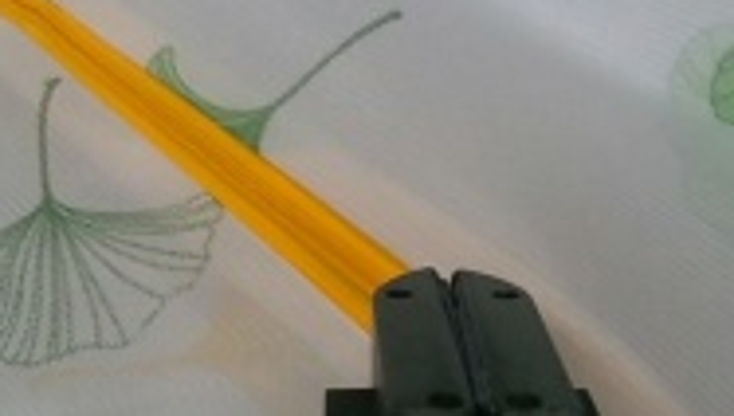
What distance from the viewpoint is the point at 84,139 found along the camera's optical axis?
0.592 ft

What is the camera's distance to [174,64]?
18.6cm

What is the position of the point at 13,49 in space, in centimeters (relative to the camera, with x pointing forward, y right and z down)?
(20.0, -8.1, -3.6)

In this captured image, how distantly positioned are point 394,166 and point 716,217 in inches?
2.34

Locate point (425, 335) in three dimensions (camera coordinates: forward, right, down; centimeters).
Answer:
(9.3, 0.6, 1.4)

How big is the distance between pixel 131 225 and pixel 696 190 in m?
0.102

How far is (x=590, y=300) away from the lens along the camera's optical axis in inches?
5.11

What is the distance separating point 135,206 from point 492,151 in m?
0.070

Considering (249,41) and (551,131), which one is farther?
(249,41)

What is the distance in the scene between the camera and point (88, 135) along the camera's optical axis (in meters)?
0.181

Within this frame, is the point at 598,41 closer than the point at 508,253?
No

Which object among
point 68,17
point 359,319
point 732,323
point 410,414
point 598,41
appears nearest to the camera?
point 410,414

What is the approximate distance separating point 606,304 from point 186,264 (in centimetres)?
7.6

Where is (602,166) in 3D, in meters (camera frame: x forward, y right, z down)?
(0.144, 0.039, -0.007)

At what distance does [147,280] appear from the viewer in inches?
6.23

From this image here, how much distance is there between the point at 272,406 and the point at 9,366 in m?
0.057

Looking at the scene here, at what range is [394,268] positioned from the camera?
0.143 metres

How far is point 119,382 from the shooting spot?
0.145 metres

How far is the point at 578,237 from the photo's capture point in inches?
5.38

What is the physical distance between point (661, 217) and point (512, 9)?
62mm

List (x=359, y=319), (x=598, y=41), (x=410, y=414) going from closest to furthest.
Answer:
(x=410, y=414) → (x=359, y=319) → (x=598, y=41)

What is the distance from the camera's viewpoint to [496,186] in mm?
151

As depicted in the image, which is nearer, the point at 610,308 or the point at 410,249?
the point at 610,308
